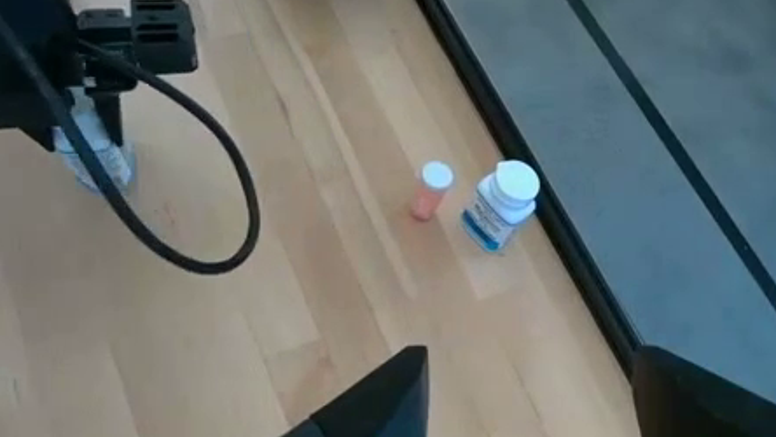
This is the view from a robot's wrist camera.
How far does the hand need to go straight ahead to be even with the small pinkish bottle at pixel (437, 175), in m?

about 0.384 m

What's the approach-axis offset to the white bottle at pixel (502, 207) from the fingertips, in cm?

about 37.6 cm

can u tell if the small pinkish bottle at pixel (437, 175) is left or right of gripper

left

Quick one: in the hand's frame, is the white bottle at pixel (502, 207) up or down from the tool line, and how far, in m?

down by 0.051 m

